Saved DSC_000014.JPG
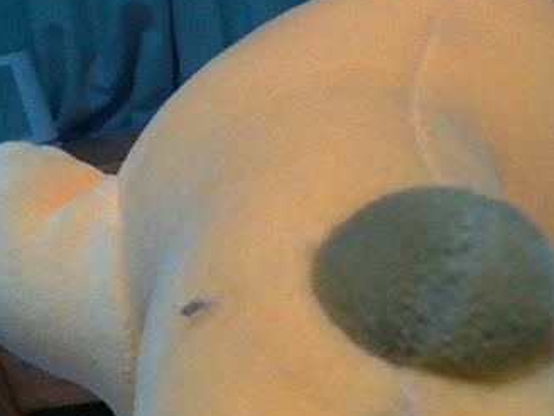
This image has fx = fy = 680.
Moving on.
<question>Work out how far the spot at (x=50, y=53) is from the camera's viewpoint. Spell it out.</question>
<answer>One hundred twenty-four centimetres</answer>
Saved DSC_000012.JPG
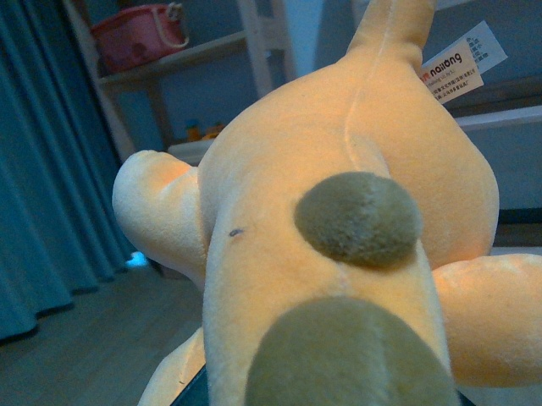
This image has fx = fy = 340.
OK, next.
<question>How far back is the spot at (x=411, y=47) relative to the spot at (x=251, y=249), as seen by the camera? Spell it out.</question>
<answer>Seven centimetres</answer>
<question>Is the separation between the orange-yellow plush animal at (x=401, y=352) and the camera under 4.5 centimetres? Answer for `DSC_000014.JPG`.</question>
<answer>No</answer>
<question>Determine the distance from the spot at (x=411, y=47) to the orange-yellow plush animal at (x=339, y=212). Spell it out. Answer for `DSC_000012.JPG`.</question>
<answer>Eleven centimetres</answer>
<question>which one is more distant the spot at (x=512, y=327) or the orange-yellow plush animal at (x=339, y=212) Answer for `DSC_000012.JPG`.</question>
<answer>The spot at (x=512, y=327)</answer>
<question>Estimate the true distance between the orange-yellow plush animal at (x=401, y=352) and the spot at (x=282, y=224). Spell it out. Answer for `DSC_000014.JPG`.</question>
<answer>Two centimetres</answer>
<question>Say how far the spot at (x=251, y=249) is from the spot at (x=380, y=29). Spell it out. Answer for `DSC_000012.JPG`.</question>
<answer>Twelve centimetres</answer>
